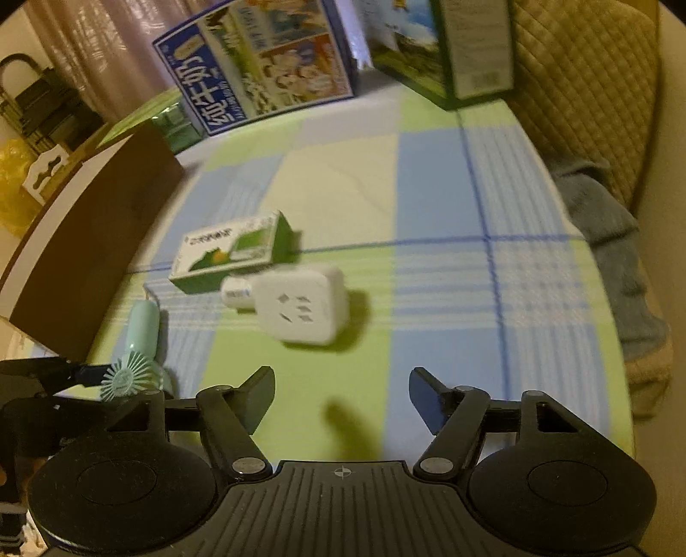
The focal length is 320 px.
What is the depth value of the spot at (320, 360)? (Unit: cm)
~22.0cm
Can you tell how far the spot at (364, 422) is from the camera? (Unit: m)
~0.189m
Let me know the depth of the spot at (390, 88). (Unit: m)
~0.421m
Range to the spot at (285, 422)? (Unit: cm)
~20.1cm
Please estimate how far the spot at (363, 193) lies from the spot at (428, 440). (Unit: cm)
~22.8cm
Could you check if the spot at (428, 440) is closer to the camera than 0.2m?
yes
